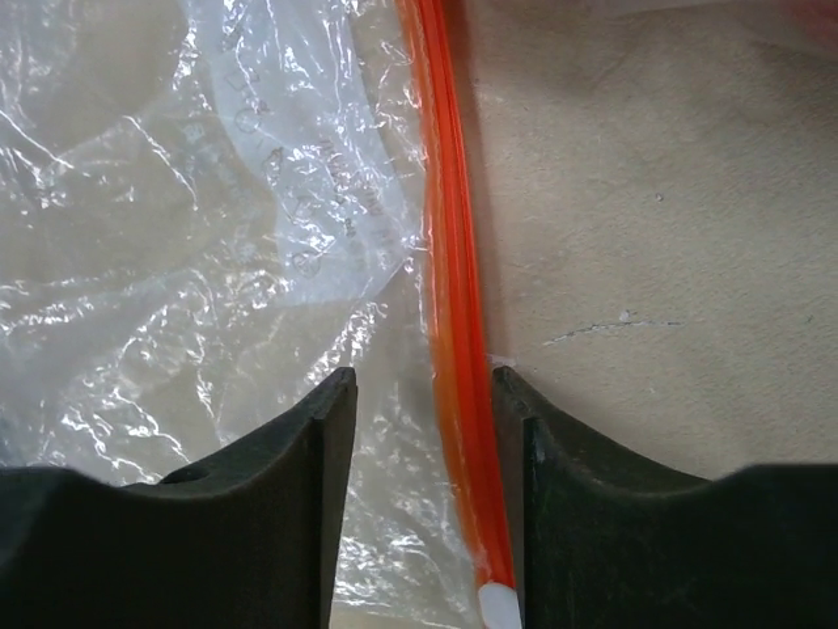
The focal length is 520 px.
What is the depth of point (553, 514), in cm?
7.8
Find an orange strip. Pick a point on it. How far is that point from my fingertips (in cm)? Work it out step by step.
Where the fingertips would meet: pixel (423, 376), depth ≈ 15.0 cm
Orange strip: pixel (458, 343), depth ≈ 15.1 cm
Forward = object depth − fingertip depth = 15.1 − 15.0 = 0.1 cm
Right of the fingertips ≈ 1.0 cm
Down from the fingertips ≈ -0.9 cm
Distance = √(forward² + right² + down²) = √(0.1² + 1.0² + (-0.9)²) = 1.3 cm
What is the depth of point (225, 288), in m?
0.190
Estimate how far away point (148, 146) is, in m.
0.200
